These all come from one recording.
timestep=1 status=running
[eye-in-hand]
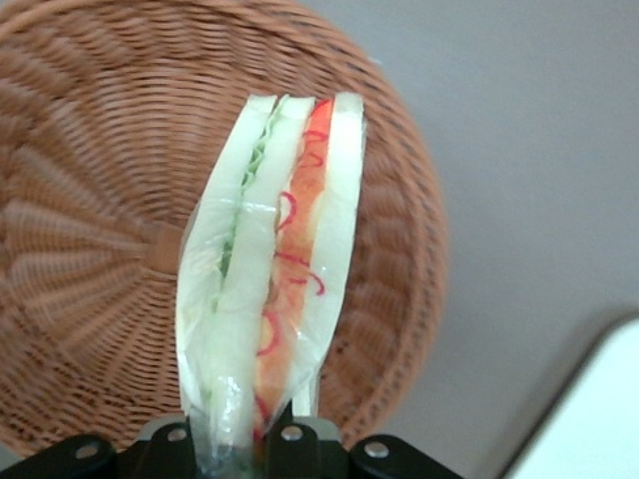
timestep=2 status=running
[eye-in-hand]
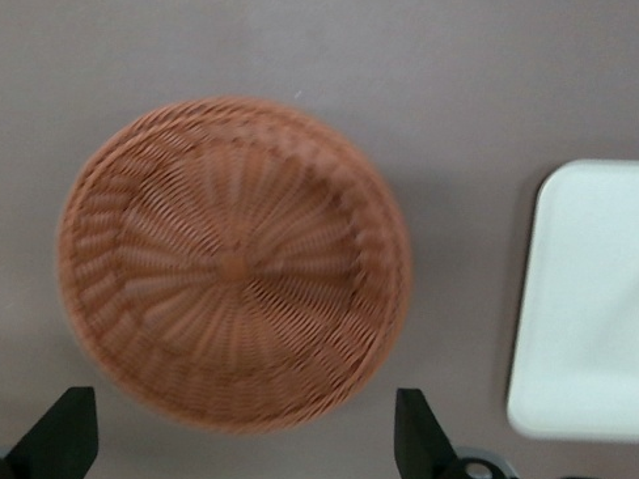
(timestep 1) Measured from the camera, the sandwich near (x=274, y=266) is 14.3 cm away.
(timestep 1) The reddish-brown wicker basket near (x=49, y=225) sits 29.8 cm from the camera.
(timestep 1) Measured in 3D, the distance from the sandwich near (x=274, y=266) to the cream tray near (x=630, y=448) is 32.9 cm.
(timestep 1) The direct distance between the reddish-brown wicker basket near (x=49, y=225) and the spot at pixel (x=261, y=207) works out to 20.5 cm.
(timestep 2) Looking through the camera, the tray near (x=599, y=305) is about 48.1 cm away.
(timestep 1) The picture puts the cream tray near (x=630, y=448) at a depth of 35.1 cm.
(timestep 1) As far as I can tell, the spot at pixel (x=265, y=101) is 18.4 cm from the camera.
